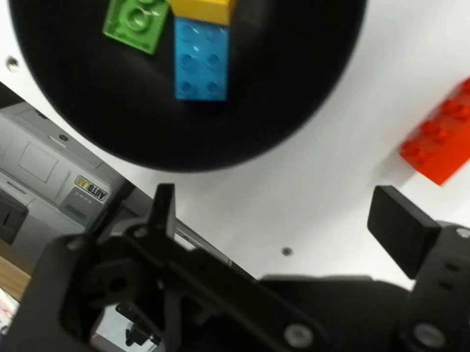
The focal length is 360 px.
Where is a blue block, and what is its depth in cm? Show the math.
Location: (200, 64)
Endpoints: (175, 58), (227, 58)
Size in pixels = 227 - 175 = 52 px
Actual size ≈ 3.2 cm
Distance from the camera = focal length × actual size / size in pixels = 360 × 3.2 / 52 = 22.2 cm
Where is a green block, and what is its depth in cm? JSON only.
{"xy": [135, 16], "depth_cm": 21.9}
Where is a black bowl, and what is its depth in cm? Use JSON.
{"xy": [105, 82], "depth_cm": 22.8}
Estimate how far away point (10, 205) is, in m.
0.937
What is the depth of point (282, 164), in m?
0.257
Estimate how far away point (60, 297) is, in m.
0.085
